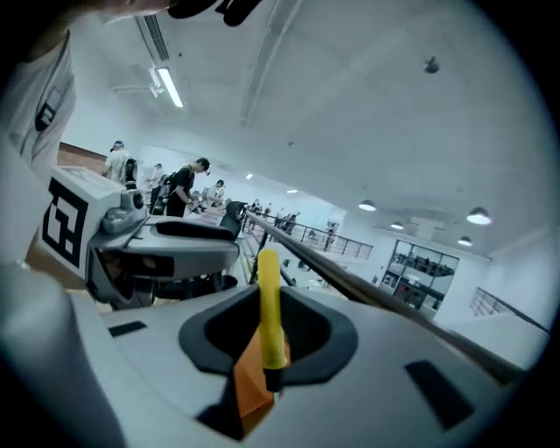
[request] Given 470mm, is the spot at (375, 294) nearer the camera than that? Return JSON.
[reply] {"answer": true}
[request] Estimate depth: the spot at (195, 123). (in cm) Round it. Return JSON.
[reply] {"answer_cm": 268}
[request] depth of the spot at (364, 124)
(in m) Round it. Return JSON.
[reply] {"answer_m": 2.01}
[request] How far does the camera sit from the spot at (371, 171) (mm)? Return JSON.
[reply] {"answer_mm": 3199}
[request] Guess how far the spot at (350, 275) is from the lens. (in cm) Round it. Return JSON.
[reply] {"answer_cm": 38}
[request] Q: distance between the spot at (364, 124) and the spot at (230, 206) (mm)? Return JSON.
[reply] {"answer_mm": 3044}
